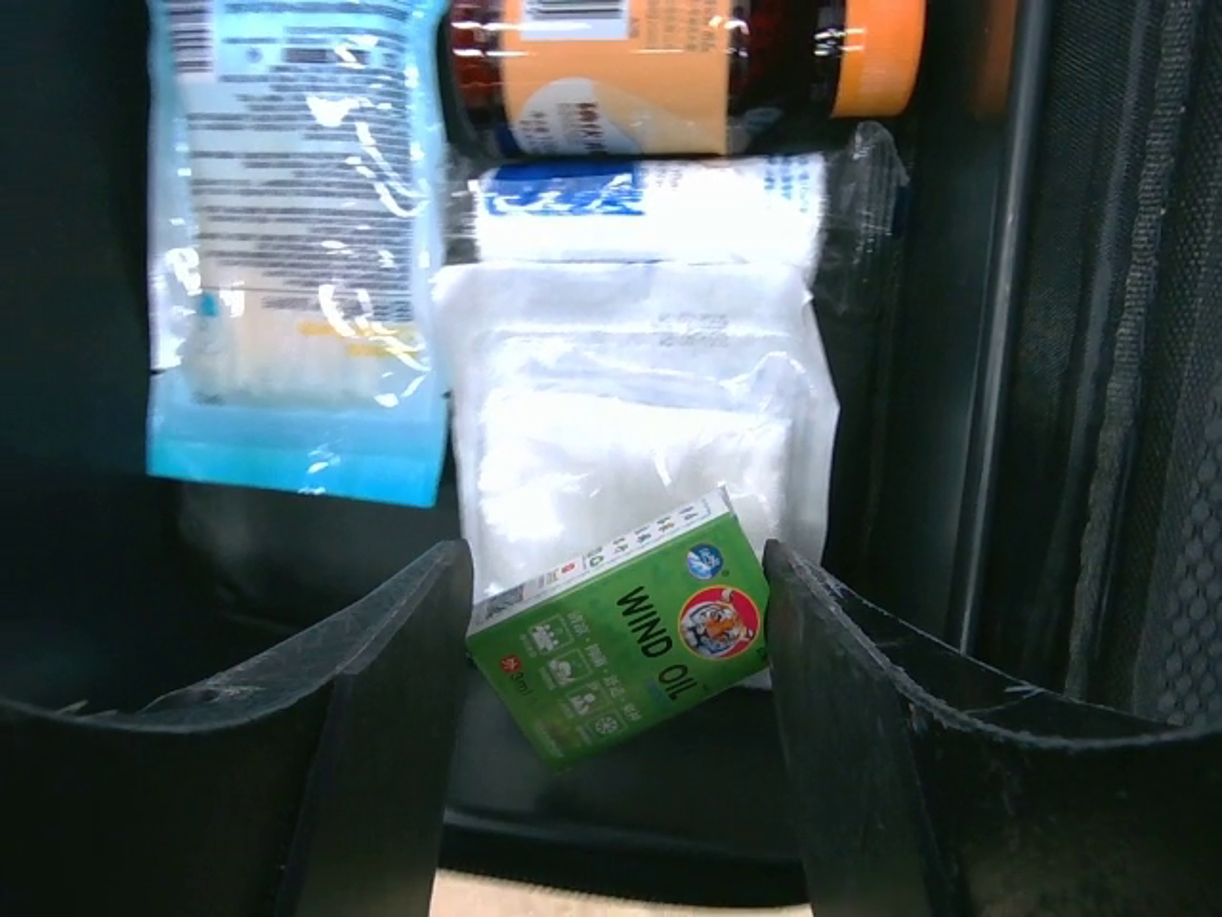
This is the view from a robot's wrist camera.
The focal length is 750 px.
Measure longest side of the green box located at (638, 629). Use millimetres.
It's 53 mm long.
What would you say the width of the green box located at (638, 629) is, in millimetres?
Somewhere near 35 mm.
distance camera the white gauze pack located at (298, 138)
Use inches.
Roughly 7.5 in from the viewpoint.
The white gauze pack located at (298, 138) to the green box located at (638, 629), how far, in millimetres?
Around 152 mm.
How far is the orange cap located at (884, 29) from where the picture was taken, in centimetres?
It's about 15.2 cm away.
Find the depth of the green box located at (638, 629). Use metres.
0.136 m from the camera.
